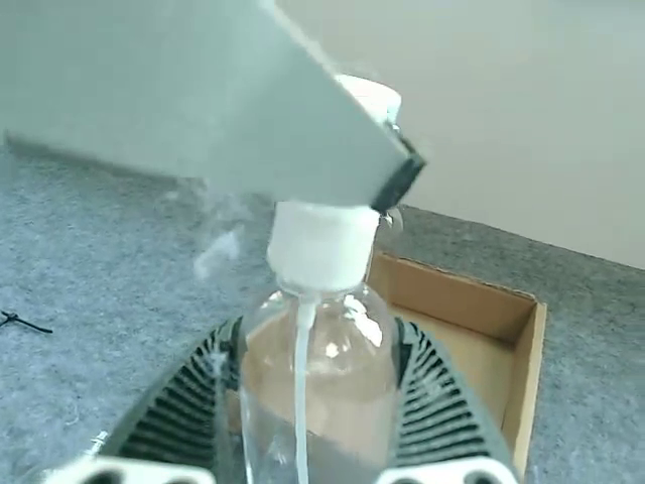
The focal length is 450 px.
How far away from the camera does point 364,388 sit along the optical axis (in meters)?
0.100

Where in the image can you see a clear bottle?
(317, 382)

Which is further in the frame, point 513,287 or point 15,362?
point 513,287

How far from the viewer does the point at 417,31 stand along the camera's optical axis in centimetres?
40.8

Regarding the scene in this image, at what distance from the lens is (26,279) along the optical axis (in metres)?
0.348

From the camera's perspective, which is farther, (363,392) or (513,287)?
(513,287)

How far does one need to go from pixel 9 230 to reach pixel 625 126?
530 millimetres

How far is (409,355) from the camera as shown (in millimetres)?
103

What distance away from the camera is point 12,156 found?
1.757ft

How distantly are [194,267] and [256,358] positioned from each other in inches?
11.27

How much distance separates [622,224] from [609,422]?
20.2 centimetres

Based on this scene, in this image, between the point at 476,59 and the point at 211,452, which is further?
the point at 476,59

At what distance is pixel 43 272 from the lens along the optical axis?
0.355 m

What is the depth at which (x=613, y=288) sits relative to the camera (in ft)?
1.247

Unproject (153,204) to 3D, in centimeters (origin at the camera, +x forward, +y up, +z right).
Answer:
(45.8, 3.9, -18.1)

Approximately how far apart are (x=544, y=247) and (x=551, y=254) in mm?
12

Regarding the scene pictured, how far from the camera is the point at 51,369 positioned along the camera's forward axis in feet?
0.905

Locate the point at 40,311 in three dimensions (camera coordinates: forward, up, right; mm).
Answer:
(319, -48, -205)
